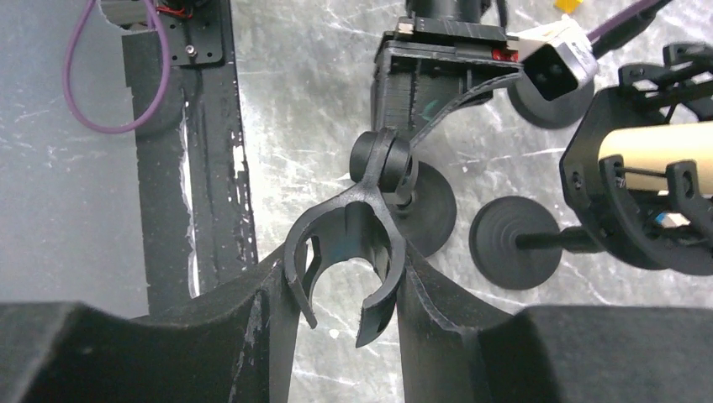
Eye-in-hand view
deeper object, the spot at (304, 145) vs the spot at (605, 337): the spot at (304, 145)
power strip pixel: not in frame
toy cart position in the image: toy cart not visible
sensor-to-clip at (353, 206) distance: 12 centimeters
